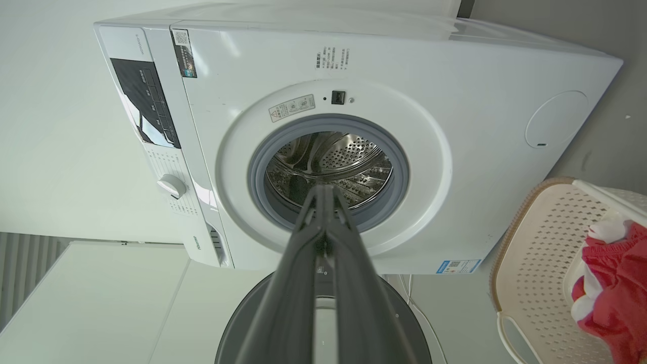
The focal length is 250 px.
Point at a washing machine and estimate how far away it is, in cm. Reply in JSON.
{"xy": [418, 109], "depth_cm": 42.6}
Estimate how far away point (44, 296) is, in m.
1.271
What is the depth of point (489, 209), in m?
0.567
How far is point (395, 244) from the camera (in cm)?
64.7
